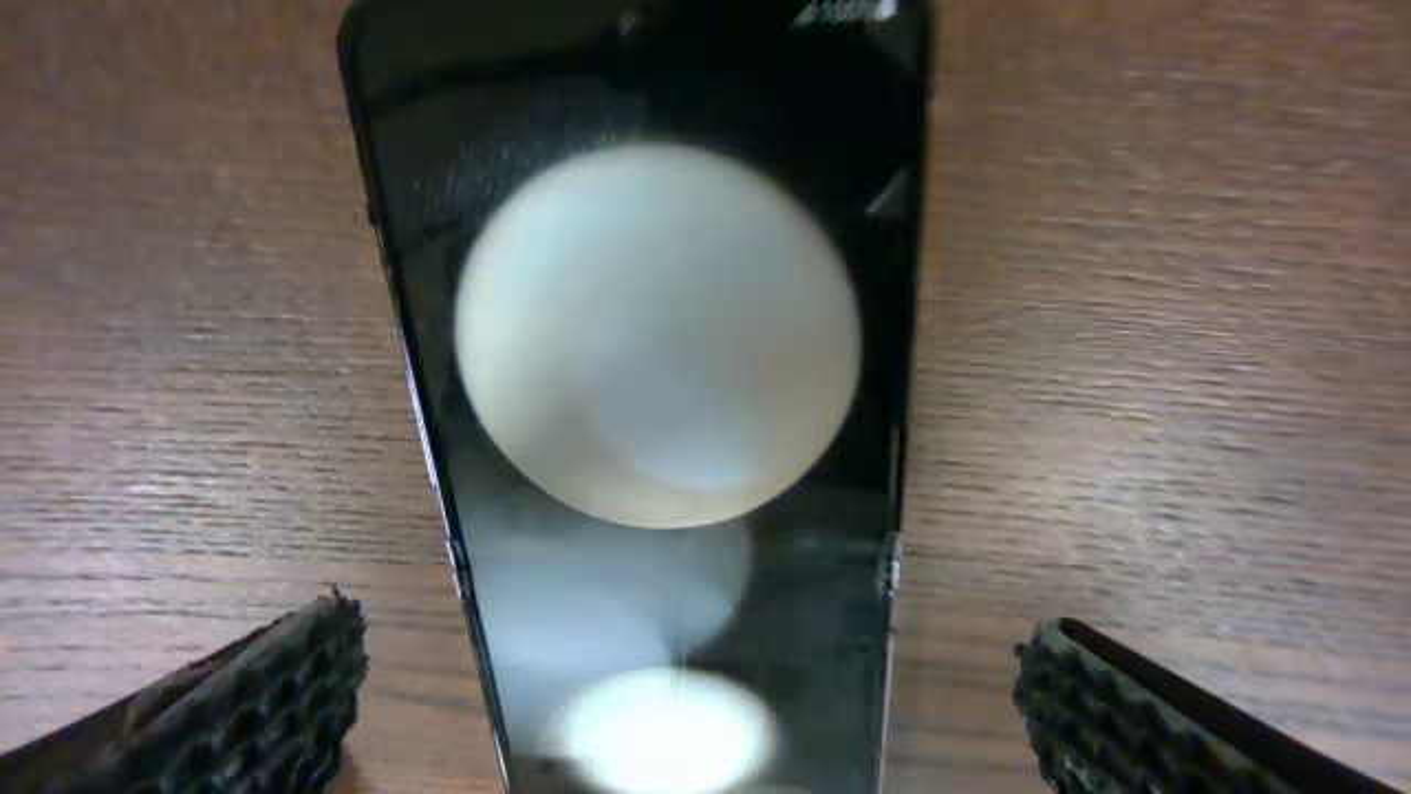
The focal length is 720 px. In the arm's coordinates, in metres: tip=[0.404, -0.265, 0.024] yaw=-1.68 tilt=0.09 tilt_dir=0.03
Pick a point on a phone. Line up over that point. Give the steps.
Phone: pixel (684, 642)
Spot straight below the gripper: (703, 558)
Gap right in the image ≈ -0.003 m
Gap up in the image ≈ -0.018 m
Image right, in the arm's axes = (cos(yaw), sin(yaw)) = (cos(-1.68), sin(-1.68)) = (-0.109, -0.994)
Image up, in the arm's axes = (-sin(yaw), cos(yaw)) = (0.994, -0.109)
Move = gap right × image right + gap up × image up = -0.003 × (-0.109, -0.994) + (-0.018) × (0.994, -0.109) = (-0.018, 0.005) m
Goal = tip + move = (0.404, -0.265) + (-0.018, 0.005) = (0.386, -0.260) m
Length of the move = √((-0.018)² + 0.005²) = 0.019 m
Lined up before the move (within 0.02 m)? 0.019 < 0.02, so yes
